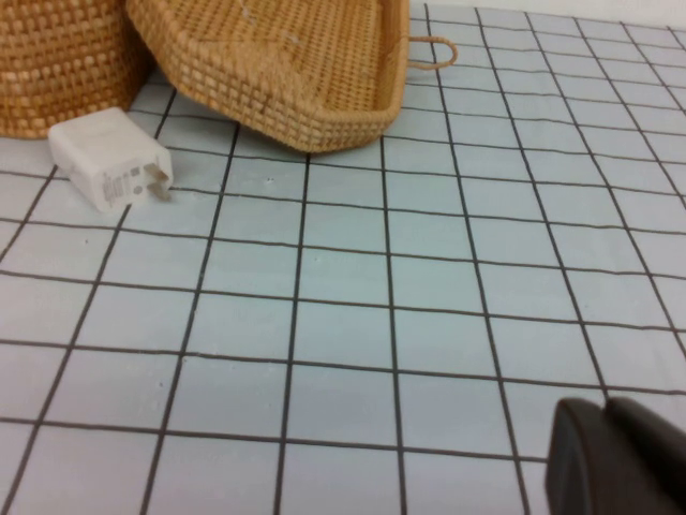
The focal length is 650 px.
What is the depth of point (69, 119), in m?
0.40
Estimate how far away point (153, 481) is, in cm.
24.8
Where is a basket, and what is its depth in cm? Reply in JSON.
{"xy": [308, 72], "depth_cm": 42.6}
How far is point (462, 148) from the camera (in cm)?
44.0
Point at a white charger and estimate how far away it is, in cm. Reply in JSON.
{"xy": [118, 165], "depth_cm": 34.5}
